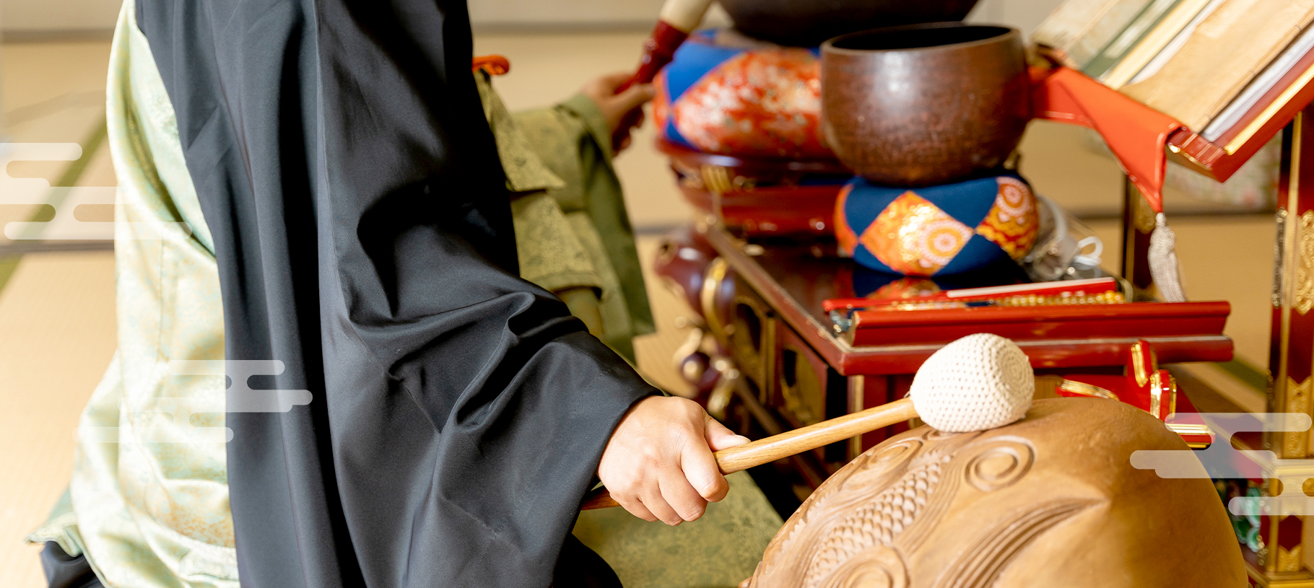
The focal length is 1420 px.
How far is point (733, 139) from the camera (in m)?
1.807
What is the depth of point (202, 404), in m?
1.314
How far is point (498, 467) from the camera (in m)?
1.069
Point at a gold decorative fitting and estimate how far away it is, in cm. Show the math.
Position in the image: (1278, 257)
Edge pixels: (1276, 307), (1281, 209)
Size in pixels = sqrt((1281 - 1276)**2 + (307 - 209)**2) = 98 px
True size ~ 8.7 cm
Depth = focal length * true size / size in pixels = 1420 * 8.7 / 98 = 126.1 cm
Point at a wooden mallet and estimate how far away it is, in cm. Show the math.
Position in the image: (934, 397)
Edge pixels: (580, 507), (1029, 369)
Size in pixels = sqrt((1029 - 580)**2 + (507 - 369)**2) = 470 px
True size ~ 30.7 cm
Depth = focal length * true size / size in pixels = 1420 * 30.7 / 470 = 92.8 cm
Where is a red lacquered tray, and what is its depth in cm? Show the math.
Position in the image: (1040, 323)
Edge pixels: (850, 328), (1229, 312)
Size in pixels = sqrt((1229 - 850)**2 + (328 - 312)**2) = 379 px
True size ~ 32.5 cm
Depth = focal length * true size / size in pixels = 1420 * 32.5 / 379 = 121.8 cm
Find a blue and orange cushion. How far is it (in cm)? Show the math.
Position in the image: (936, 226)
Edge pixels: (836, 229), (1038, 221)
Size in pixels = sqrt((1038 - 836)**2 + (229 - 221)**2) = 202 px
True size ~ 19.5 cm
Depth = focal length * true size / size in pixels = 1420 * 19.5 / 202 = 137.1 cm
